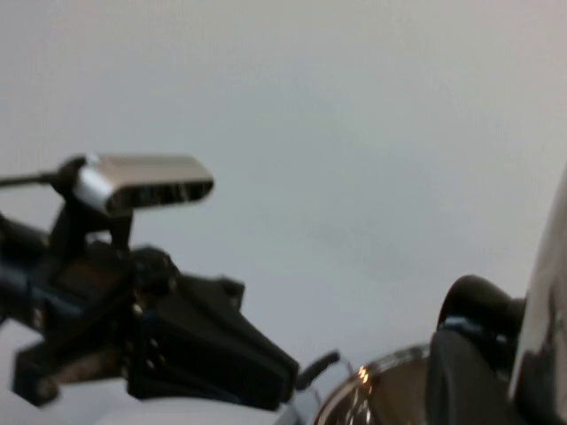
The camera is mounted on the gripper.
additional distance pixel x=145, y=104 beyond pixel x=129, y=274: 44 centimeters
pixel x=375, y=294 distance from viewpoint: 74 centimeters
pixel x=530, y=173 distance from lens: 58 centimeters
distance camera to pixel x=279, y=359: 25 centimeters
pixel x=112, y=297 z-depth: 26 centimeters
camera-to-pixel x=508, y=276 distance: 64 centimeters
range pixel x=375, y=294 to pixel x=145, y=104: 40 centimeters
